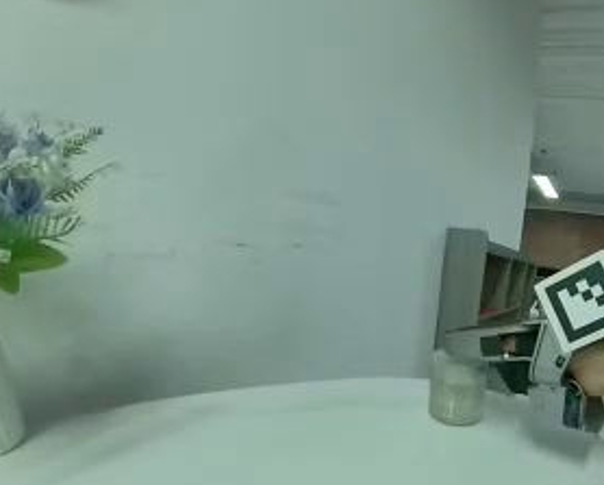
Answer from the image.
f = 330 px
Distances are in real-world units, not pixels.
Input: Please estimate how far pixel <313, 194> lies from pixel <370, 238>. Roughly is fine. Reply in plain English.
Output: I'd say 186 millimetres.
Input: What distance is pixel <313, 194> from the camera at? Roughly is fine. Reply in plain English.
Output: Depth: 659 millimetres.
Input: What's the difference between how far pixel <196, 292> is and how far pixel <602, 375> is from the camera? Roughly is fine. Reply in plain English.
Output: Around 343 millimetres deeper.
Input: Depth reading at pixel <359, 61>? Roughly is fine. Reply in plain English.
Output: Maybe 713 millimetres.
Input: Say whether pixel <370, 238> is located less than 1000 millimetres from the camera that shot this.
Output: Yes
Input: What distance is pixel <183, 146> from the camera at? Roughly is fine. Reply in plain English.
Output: Close to 505 millimetres.
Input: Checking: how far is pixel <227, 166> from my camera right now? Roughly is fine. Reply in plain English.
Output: 549 millimetres.
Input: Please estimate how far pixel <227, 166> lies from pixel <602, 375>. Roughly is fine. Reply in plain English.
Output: 556 millimetres
